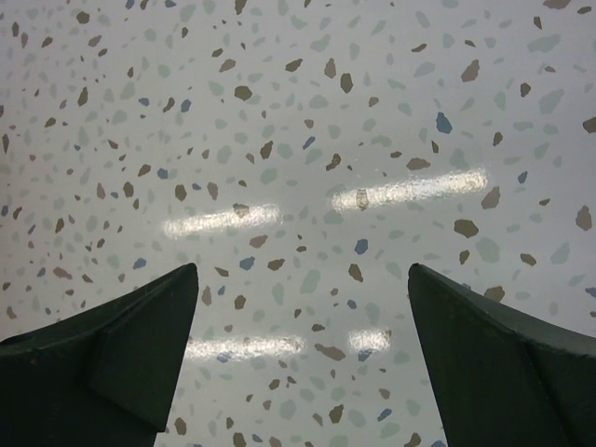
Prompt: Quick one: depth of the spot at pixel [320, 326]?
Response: Around 14.3 in

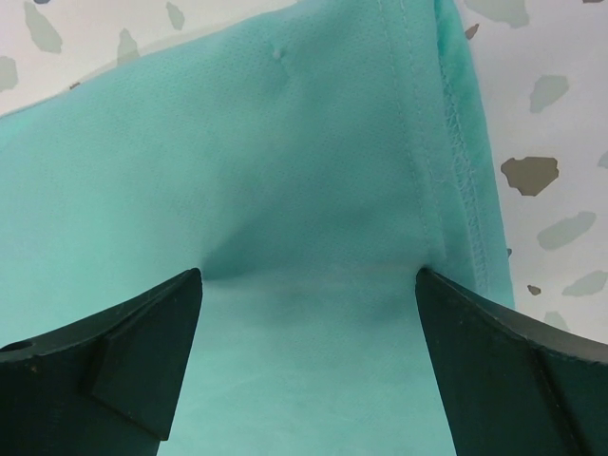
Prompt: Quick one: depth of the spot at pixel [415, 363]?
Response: Around 6.7 in

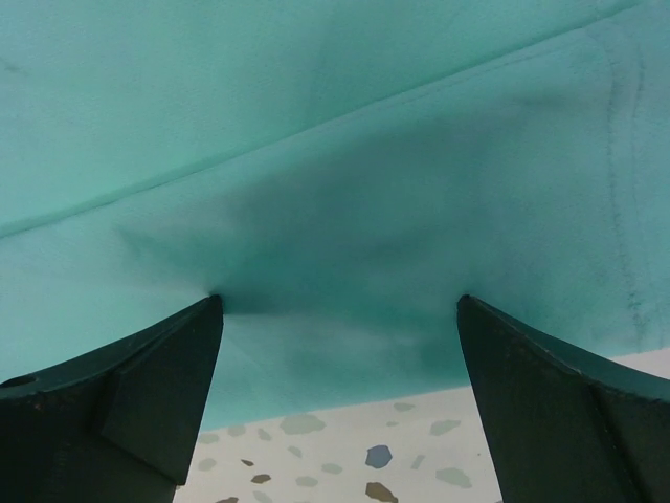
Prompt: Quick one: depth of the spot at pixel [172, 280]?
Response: Around 6.1 in

